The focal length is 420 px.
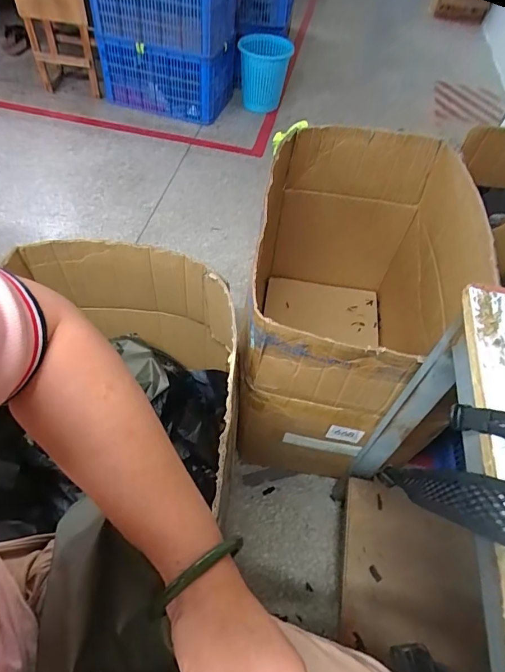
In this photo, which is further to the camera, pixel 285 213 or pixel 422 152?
pixel 285 213

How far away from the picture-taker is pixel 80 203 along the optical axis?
164.2cm

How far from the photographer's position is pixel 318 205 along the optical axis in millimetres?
1274

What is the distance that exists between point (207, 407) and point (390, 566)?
0.548 m

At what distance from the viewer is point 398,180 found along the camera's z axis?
3.878 feet

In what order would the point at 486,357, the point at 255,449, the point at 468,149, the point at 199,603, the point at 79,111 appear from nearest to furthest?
the point at 199,603
the point at 486,357
the point at 255,449
the point at 468,149
the point at 79,111

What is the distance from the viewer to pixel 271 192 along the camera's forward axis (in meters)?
1.231

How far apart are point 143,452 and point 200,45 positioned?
6.893 ft

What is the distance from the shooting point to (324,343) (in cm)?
67.9

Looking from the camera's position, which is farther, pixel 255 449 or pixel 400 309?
pixel 400 309

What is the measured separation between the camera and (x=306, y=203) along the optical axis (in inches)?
50.25

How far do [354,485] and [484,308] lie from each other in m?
0.557

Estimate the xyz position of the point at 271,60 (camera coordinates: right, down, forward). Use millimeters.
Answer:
(89, -1298, 2021)

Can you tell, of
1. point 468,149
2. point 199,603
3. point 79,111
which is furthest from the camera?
point 79,111

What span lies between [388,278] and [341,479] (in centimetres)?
67.7

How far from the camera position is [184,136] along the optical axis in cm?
196.7

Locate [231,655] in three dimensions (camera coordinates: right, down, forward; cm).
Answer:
(-1.2, 17.6, 22.8)

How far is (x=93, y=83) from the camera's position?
2119 millimetres

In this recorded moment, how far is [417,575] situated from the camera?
32.68 inches

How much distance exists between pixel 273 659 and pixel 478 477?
26.2cm

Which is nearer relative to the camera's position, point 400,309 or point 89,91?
point 400,309

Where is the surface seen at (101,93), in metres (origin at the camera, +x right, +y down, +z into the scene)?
(-0.762, -1.227, 2.147)

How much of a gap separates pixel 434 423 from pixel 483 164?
77.3 centimetres
